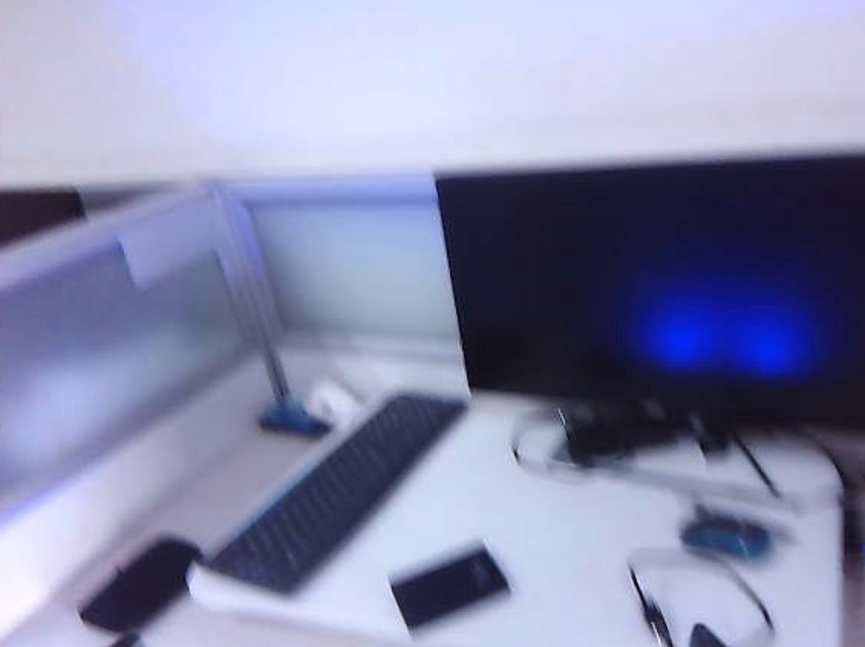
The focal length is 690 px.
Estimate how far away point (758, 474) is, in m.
0.886
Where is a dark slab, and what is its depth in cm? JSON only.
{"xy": [449, 586], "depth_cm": 77.5}
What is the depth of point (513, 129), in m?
0.958
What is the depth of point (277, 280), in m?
1.216
